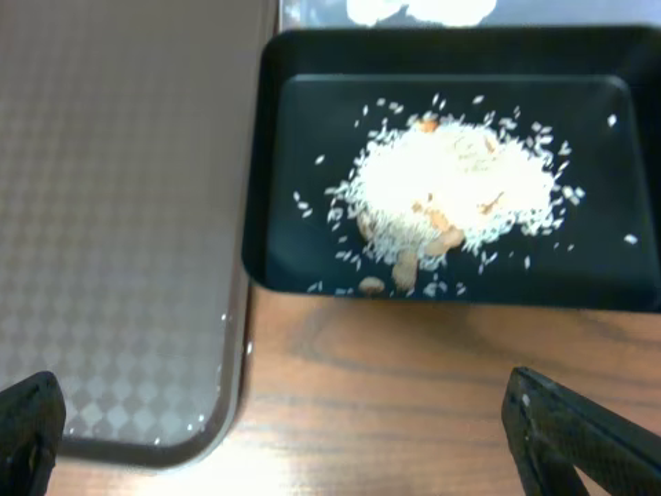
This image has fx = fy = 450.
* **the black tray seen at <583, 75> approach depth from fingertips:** 27 cm
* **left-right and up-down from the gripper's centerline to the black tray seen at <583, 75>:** 22 cm to the right; 5 cm up
